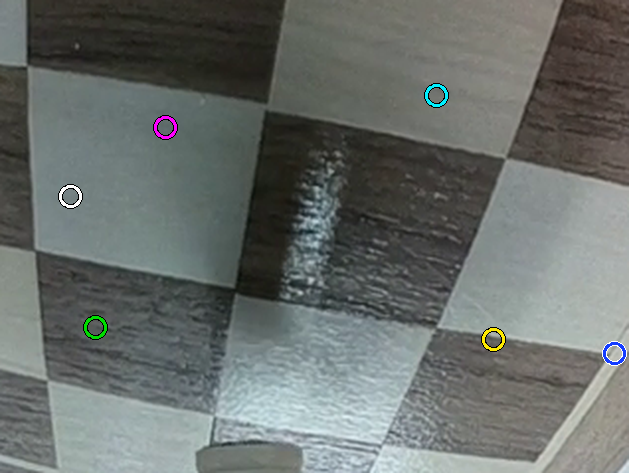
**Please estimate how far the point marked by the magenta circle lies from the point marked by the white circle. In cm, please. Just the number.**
1.8

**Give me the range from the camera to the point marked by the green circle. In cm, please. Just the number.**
10.4

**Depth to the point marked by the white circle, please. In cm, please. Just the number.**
9.0

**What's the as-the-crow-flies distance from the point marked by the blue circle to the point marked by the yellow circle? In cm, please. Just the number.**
2.2

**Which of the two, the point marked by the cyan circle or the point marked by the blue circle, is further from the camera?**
point marked by the blue circle

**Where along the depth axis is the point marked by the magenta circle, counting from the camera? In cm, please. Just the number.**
8.3

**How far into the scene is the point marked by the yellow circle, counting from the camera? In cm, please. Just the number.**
10.2

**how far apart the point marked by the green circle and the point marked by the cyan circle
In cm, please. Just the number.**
6.4

